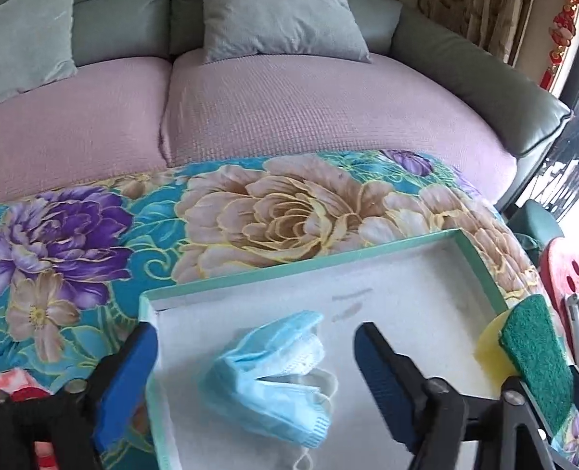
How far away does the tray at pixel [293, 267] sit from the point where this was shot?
Close to 21.7cm.
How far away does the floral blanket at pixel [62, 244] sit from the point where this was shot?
Close to 22.4cm.
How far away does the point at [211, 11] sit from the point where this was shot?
Close to 52.3cm.
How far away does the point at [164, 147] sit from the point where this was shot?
Close to 38.8cm.
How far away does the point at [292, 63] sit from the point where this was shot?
Close to 55.3cm.
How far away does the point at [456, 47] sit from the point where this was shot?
Close to 69.0cm.
